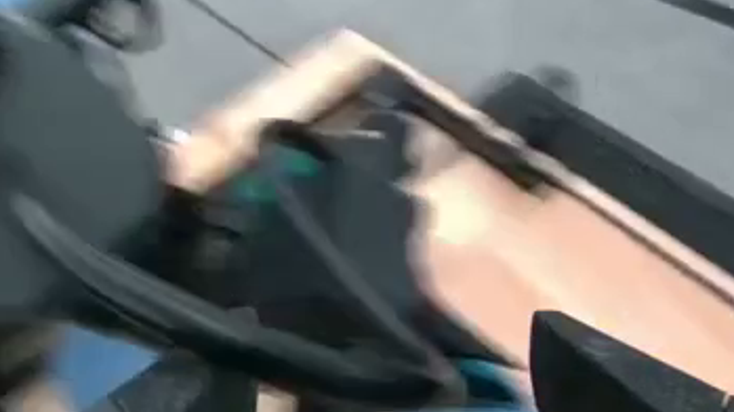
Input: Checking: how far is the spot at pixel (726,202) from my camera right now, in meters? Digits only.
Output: 0.93
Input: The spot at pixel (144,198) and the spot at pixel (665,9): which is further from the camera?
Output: spot at pixel (665,9)
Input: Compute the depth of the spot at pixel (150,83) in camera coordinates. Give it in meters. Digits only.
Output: 2.27
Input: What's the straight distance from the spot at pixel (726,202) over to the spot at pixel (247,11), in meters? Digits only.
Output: 1.89
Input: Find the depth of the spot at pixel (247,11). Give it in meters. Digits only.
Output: 2.43
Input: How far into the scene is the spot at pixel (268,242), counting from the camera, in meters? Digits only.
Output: 0.22
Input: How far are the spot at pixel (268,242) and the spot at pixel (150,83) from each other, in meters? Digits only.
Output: 2.22
